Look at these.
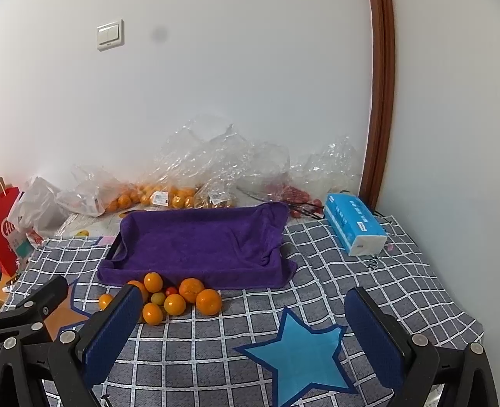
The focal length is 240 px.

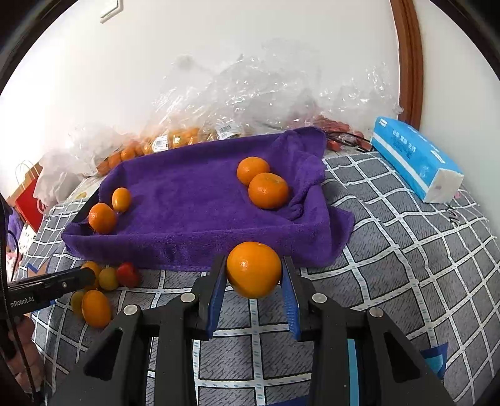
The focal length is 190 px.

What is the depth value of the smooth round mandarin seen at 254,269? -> 3.9 in.
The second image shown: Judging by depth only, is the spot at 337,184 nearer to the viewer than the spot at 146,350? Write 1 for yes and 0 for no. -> 0
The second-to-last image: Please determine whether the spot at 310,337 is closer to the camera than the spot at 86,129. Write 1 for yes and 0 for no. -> 1
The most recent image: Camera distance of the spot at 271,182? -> 7.5 in.
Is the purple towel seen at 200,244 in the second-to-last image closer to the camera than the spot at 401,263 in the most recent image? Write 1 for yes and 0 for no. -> 0
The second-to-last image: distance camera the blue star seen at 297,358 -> 10.6 in.
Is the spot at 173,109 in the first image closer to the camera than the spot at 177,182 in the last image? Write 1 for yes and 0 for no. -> 0
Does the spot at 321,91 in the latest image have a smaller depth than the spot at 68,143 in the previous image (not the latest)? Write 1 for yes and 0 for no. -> 1
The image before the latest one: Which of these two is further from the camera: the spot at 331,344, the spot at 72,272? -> The spot at 72,272.
